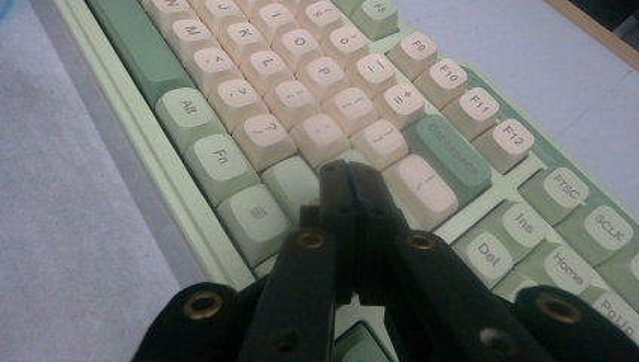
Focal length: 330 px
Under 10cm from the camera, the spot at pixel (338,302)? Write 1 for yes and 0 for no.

1

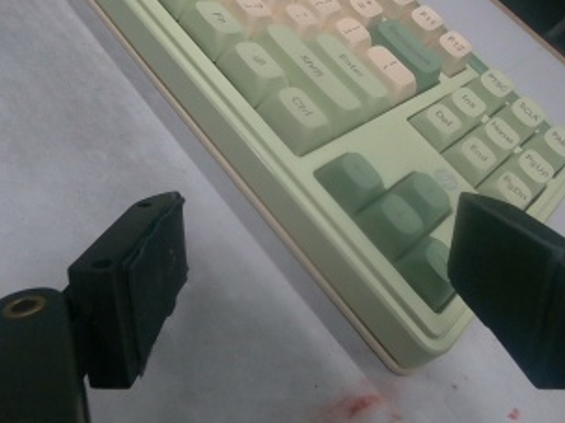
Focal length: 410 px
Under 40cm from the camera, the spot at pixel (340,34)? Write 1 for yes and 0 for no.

1

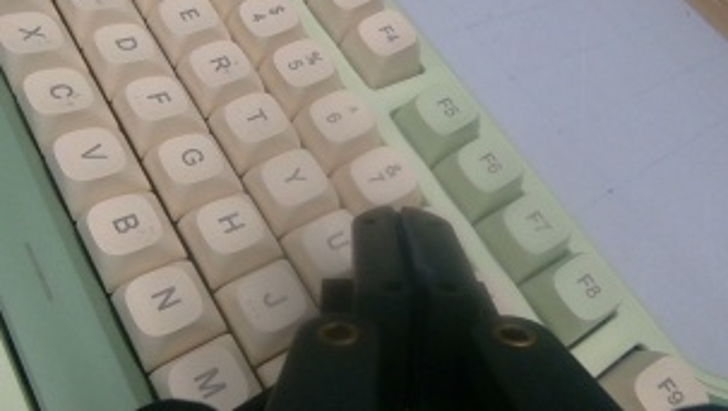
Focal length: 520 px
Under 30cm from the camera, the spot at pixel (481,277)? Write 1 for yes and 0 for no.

1

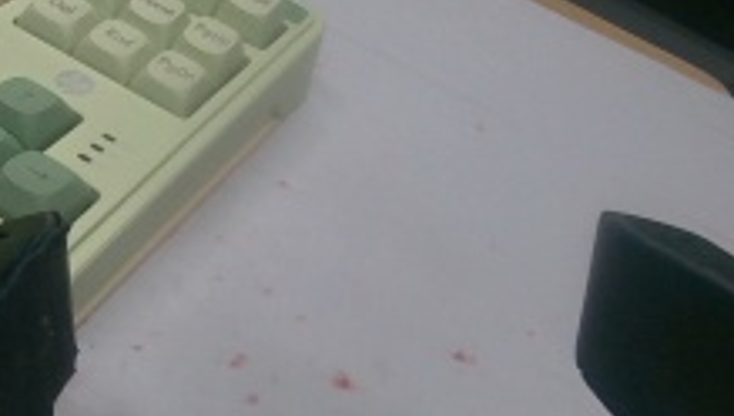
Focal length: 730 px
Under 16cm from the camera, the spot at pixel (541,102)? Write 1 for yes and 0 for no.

0

